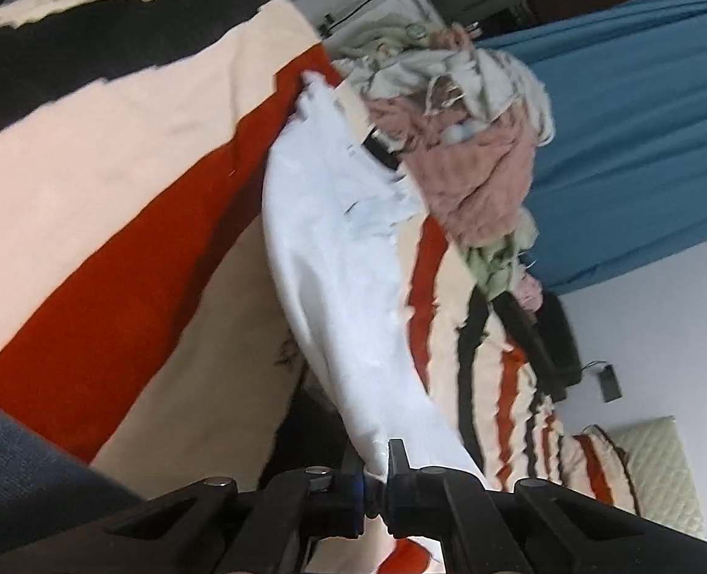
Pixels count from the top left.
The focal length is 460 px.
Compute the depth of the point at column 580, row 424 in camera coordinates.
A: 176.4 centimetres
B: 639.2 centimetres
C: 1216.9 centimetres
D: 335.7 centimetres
A
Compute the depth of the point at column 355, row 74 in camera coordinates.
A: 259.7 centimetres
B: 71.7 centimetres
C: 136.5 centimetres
C
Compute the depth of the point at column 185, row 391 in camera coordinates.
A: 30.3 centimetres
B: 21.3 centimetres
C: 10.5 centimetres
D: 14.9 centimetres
A
